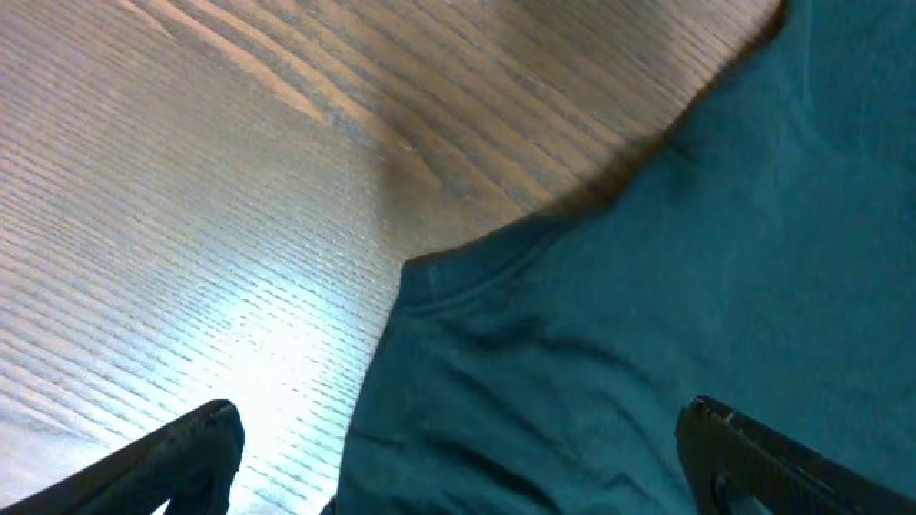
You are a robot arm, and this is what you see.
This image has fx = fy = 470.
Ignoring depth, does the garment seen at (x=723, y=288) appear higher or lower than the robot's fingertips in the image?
Higher

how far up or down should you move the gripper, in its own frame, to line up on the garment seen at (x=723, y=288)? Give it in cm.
Down: 5.5 cm

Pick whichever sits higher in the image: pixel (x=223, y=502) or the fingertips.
The fingertips

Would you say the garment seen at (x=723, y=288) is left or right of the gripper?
Right

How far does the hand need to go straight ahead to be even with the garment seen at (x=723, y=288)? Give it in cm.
Around 15.1 cm

